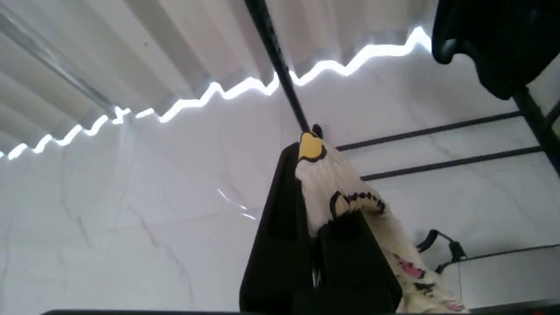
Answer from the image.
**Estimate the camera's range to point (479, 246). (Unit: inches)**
about 31.6 inches

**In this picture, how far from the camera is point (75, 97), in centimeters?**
about 126.7 centimeters

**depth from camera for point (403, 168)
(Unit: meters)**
about 0.973 meters

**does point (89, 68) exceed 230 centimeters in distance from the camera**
no

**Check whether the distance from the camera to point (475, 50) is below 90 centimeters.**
yes

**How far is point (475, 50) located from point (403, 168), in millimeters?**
about 425 millimeters

